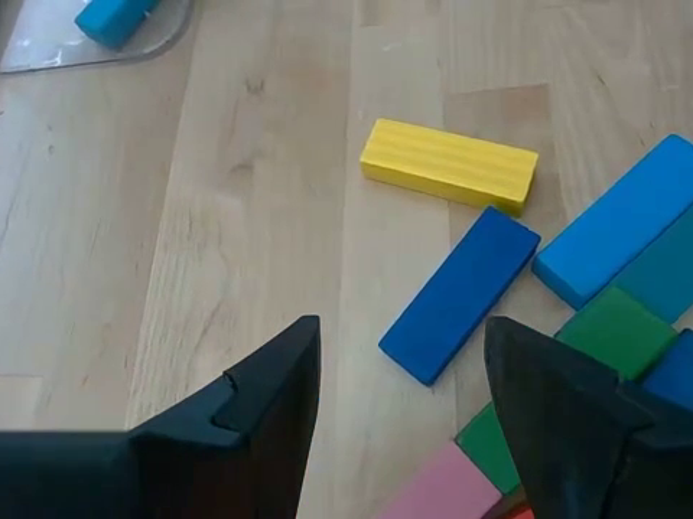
**Between the point at 185,333 and the point at 635,395, which is at greater depth?**
The point at 185,333

**Between the point at 443,265 and the point at 101,302, how far is it (centimeters)?**
16.2cm

**Straight-line distance, the point at 185,333 to the point at 585,449 (centimeters)?**
17.9cm

**What's the 3D distance the point at 241,23 to the point at 635,395 (centimeters)?**
27.8cm

**When you look at this picture and think about how far things are from the camera, which would you say is nearer, the point at 585,449 or the point at 101,302?**
The point at 585,449

